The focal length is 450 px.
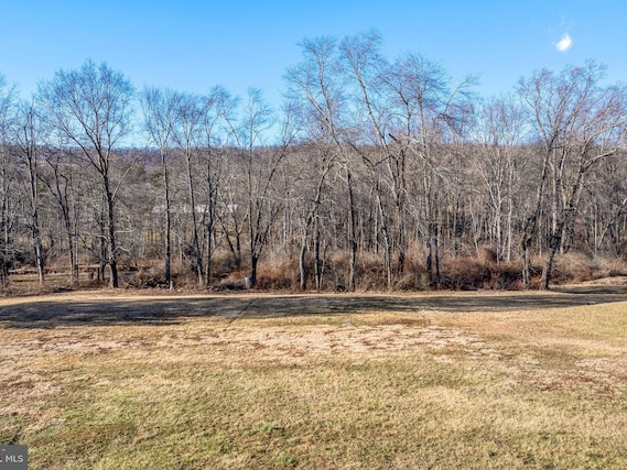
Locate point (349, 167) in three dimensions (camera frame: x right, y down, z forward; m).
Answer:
(1.70, -3.15, 21.27)

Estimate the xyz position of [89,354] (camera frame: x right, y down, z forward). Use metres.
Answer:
(-4.35, 2.34, 8.72)

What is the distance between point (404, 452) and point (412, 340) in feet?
17.8

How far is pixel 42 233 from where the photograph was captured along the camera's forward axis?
31789 mm

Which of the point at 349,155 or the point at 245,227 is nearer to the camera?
the point at 349,155

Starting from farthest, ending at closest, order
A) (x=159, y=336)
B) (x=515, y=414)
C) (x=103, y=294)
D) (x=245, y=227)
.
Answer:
(x=245, y=227)
(x=103, y=294)
(x=159, y=336)
(x=515, y=414)

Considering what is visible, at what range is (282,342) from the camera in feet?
31.9

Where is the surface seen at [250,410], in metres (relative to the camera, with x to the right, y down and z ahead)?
(-0.79, 2.21, 5.70)

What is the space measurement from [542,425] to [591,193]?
4131cm

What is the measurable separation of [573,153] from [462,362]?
2065 centimetres

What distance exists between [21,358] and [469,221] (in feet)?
157

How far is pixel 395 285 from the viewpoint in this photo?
20.2 m

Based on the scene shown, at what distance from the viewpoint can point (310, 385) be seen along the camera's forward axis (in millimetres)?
6680

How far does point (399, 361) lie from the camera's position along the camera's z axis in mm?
7987

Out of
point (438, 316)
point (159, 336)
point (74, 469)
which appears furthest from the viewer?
point (438, 316)

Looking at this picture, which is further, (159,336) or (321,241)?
(321,241)

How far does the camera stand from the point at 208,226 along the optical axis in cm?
2627

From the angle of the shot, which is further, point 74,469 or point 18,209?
point 18,209

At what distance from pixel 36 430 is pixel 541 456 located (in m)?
5.35

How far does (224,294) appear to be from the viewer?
1942 cm

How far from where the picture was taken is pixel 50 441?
15.6 feet

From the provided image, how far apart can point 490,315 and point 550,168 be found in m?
17.4

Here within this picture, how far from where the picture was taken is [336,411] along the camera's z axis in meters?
5.64
